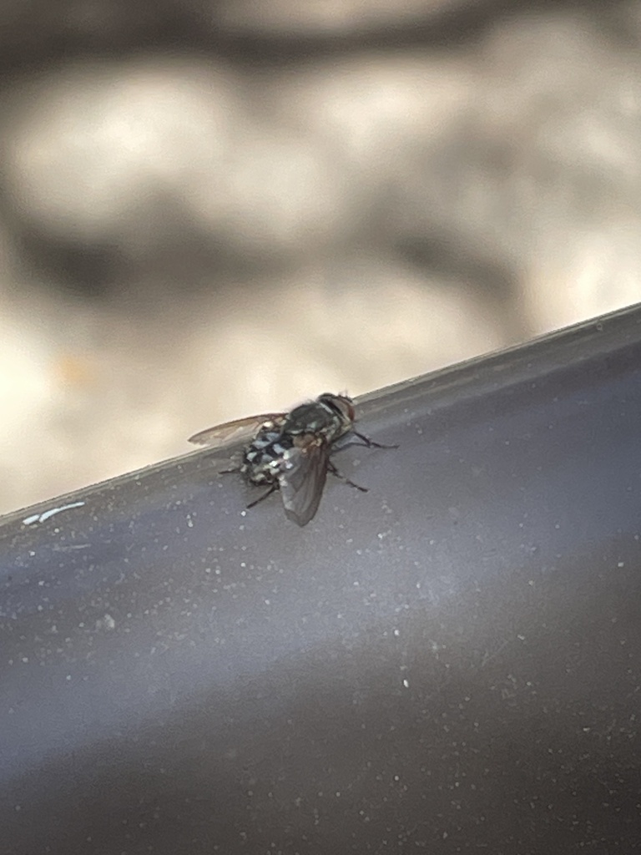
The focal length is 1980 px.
need width of the fly
0.008 m
